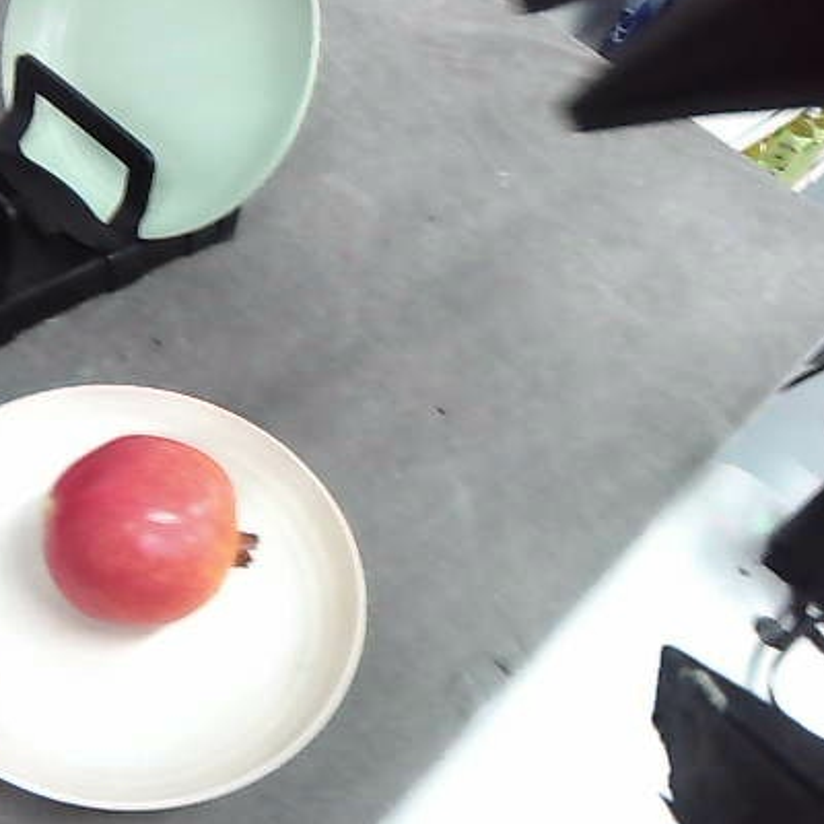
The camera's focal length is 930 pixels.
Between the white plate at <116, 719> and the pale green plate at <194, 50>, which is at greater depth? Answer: the pale green plate
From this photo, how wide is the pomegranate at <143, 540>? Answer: ~8.0 cm
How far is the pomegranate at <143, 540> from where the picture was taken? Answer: ~36.2 cm
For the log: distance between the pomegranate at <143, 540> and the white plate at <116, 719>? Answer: ~7.7 cm
